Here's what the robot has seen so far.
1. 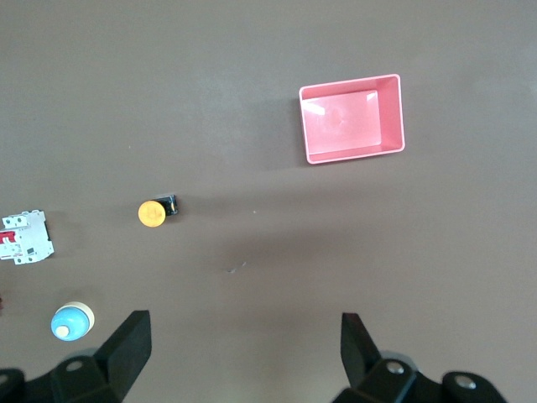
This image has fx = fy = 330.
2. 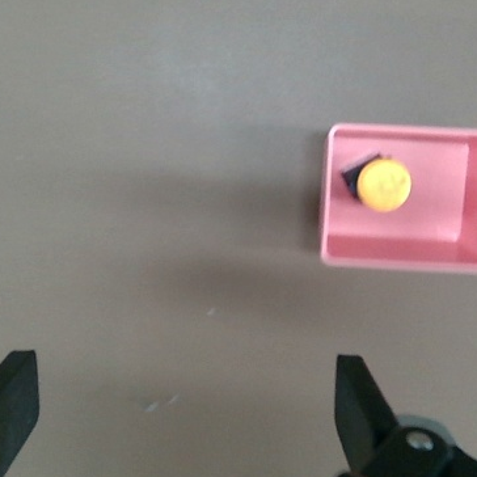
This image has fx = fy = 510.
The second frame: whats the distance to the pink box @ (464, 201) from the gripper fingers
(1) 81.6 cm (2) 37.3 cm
(2)
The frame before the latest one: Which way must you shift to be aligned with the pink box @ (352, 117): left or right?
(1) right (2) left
(1)
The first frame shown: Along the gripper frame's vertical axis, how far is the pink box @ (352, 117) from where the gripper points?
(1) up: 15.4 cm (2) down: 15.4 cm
(1)
